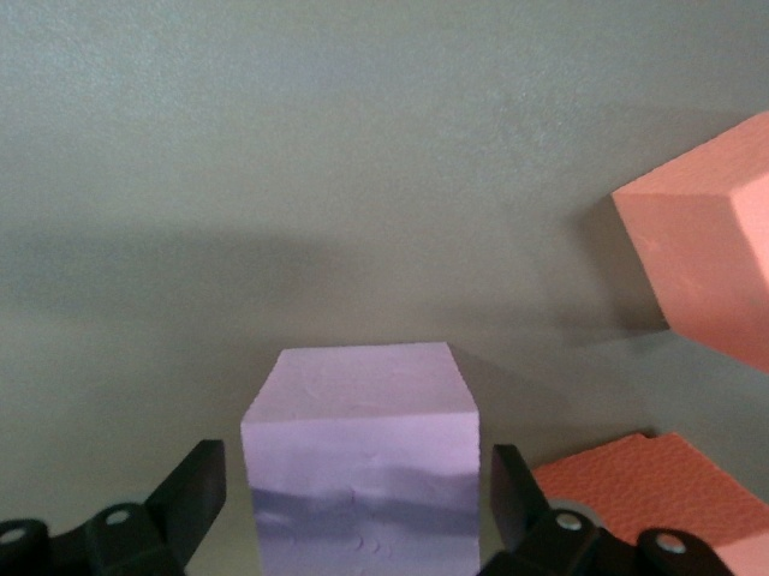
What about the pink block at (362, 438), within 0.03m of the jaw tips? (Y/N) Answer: N
